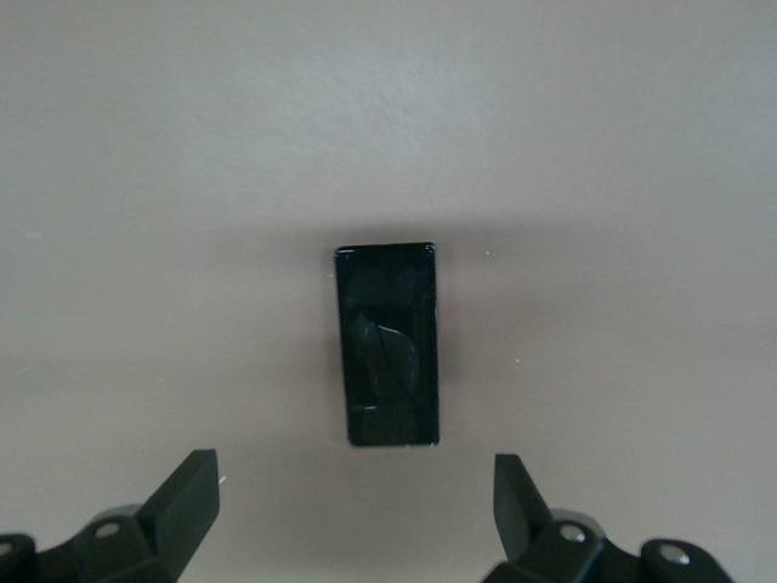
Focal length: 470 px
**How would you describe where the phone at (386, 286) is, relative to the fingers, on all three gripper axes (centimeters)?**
0.9 centimetres right / 4.4 centimetres up / 18.2 centimetres forward.

